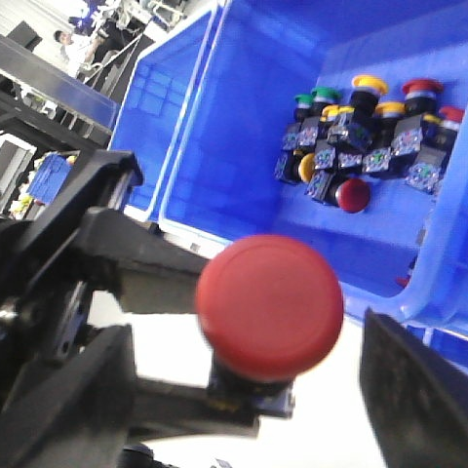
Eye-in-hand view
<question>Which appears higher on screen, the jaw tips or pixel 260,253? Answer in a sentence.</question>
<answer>In the photo, pixel 260,253 appears higher than the jaw tips.</answer>
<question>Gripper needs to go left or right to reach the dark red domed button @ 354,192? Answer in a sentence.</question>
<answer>The lateral correction needed for the dark red domed button @ 354,192 is to the right.</answer>
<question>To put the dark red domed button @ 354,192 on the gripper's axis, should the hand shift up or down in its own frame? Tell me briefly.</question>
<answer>Move down.</answer>
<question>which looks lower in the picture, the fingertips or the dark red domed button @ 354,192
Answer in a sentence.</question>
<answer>The fingertips are lower in the picture.</answer>
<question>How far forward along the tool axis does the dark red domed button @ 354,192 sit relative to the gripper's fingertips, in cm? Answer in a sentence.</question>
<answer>Projected onto the approach axis, the distance from the fingertips to the dark red domed button @ 354,192 comes to 40.0 cm.</answer>
